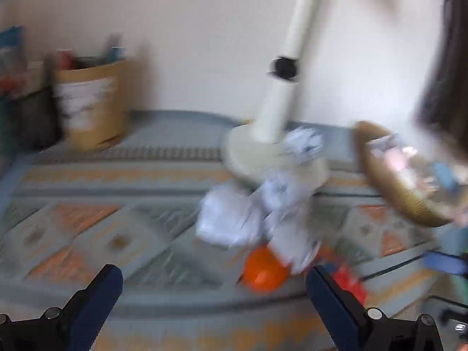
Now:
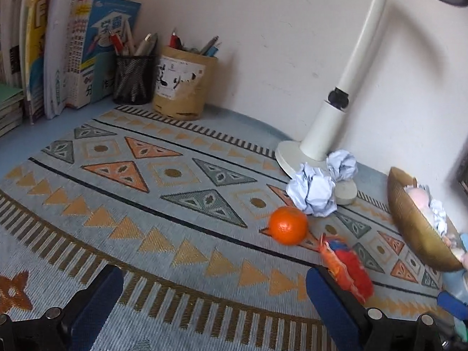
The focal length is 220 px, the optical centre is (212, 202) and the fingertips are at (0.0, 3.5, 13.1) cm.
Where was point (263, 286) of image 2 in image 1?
[259, 346]
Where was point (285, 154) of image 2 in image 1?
[238, 156]
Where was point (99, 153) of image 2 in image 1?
[34, 247]
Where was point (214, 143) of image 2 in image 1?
[152, 170]
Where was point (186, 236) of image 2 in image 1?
[165, 327]
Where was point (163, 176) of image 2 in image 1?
[111, 252]
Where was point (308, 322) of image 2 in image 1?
out of view
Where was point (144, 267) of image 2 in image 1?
out of view
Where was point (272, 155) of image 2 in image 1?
[220, 155]
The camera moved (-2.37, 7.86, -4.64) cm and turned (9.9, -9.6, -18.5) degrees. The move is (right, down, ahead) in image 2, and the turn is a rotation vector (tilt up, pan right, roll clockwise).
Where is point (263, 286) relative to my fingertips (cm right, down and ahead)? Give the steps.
Match in image 1: (259, 346)
Lens distortion: too large to triangulate
Estimated depth ~ 16.2 cm
Right of the camera ~ 4.0 cm
Down from the camera ~ 6.7 cm
Offset = (right, down, depth) - fingertips = (4.0, 6.7, 16.2) - (0.0, 3.5, 13.1) = (4.0, 3.2, 3.1) cm
Would the fingertips close on that exact spot? no
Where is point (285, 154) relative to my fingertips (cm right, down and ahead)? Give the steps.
Match in image 1: (238, 156)
Lens distortion: small
Corrected for the turn = (238, 156) rotated by (-9.9, 9.6, 18.5) degrees = (283, 210)
Shift in y = 210 - 154 = 56 px
Pixels from centre = 210 - 202 = 8 px
Depth = (focal length * move down - pixels from centre * move ahead) / shift = (220 * 7.86 - 8 * (-4.64)) / 56 = (1729.2 - (-37.12)) / 56 = 1766.32 / 56 = 31.5 cm
Right of the camera ~ 11.1 cm
Down from the camera ~ -7.4 cm
Offset = (right, down, depth) - fingertips = (11.1, -7.4, 31.5) - (0.0, 3.5, 13.1) = (11.1, -10.9, 18.4) cm
Would the fingertips close on that exact spot? no
